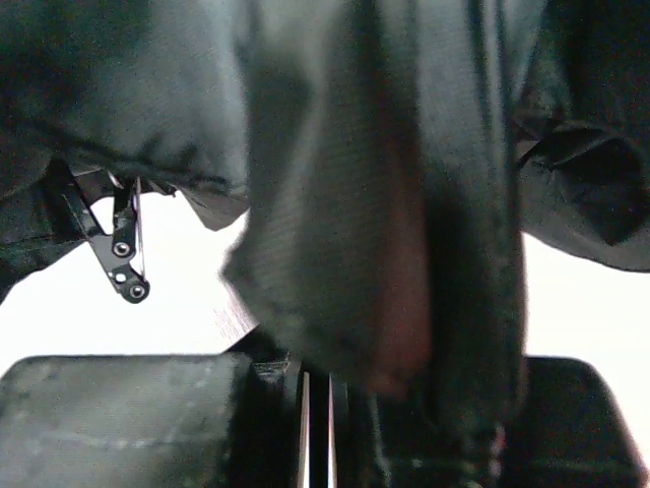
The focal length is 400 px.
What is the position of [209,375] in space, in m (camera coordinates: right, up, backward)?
(-0.010, -0.012, -0.035)

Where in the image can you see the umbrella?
[346,202]

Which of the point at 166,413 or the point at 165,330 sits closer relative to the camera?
the point at 166,413

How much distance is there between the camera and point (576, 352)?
379 millimetres

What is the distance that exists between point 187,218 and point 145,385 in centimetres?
45.3

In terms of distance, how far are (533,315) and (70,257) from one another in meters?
0.485

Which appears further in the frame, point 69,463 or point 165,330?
point 165,330

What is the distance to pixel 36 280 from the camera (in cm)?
39.6

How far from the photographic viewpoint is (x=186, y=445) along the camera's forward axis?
0.030 meters

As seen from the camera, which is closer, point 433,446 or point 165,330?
point 433,446

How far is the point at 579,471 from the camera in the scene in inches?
1.13

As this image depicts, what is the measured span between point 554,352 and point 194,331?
0.342m

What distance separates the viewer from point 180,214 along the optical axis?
0.464 m

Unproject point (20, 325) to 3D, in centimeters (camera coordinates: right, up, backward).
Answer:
(-28.2, -7.6, -36.3)

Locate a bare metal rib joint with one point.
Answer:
[123,258]

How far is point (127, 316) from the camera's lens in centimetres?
37.6

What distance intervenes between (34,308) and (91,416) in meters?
0.435

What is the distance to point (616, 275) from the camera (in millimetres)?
446

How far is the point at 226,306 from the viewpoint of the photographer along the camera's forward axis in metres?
0.389
